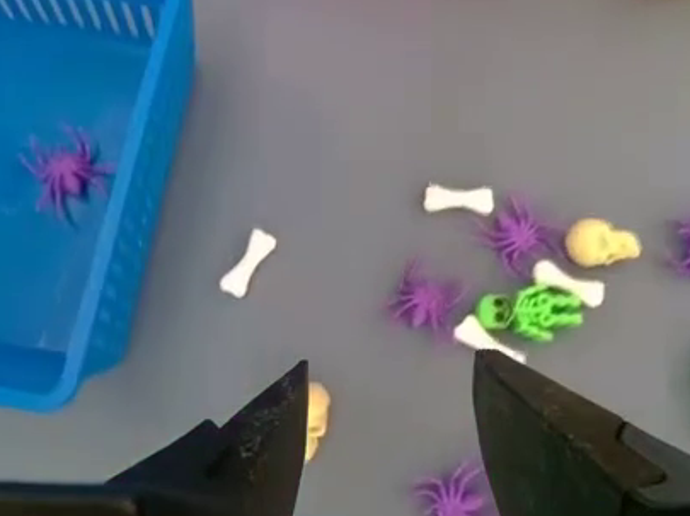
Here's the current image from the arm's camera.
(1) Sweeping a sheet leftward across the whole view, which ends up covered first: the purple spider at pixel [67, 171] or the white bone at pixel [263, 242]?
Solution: The white bone.
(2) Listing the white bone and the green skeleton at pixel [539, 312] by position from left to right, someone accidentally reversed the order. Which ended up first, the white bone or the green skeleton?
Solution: The green skeleton.
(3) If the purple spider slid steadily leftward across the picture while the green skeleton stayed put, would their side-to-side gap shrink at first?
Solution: No.
